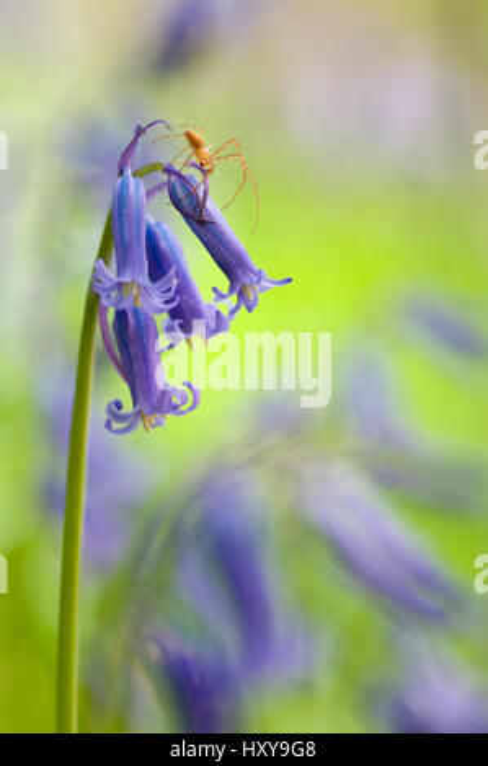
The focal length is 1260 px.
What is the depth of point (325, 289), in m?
0.200
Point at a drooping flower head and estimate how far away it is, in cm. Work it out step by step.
Location: (219, 240)
Edge pixels: (168, 165), (258, 300)
Size in the image = √((258 − 168)² + (300 − 165)²) = 162 px
Real size ≈ 1.9 cm
Distance = focal length × real size / size in the image = 1260 × 1.9 / 162 = 14.8 cm
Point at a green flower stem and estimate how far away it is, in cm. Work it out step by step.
Location: (77, 506)
Edge pixels: (57, 730), (141, 168)
Size in the image = √((141 − 57)² + (730 − 168)²) = 568 px
Real size ≈ 6.5 cm
Distance = focal length × real size / size in the image = 1260 × 6.5 / 568 = 14.4 cm
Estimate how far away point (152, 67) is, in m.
0.196
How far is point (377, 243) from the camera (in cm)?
20.2
